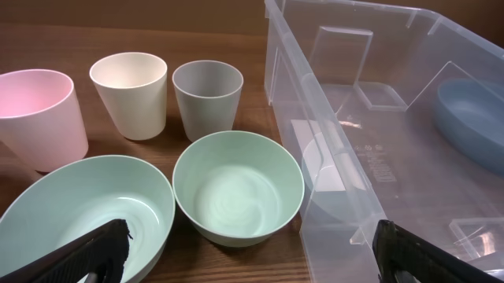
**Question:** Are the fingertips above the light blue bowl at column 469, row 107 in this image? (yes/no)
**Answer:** no

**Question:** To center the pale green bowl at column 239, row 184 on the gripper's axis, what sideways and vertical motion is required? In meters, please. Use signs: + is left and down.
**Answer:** [0.015, 0.093]

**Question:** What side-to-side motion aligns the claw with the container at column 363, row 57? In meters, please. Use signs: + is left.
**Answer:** -0.187

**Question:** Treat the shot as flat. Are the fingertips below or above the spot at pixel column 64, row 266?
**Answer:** above

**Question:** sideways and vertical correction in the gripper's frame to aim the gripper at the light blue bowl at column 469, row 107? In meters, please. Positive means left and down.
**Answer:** [-0.294, 0.036]

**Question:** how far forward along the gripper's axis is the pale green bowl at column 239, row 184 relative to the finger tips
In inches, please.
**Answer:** 6.4

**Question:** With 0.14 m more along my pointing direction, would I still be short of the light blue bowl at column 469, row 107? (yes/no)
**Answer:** yes

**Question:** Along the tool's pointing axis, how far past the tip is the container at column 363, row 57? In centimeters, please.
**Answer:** 37.9

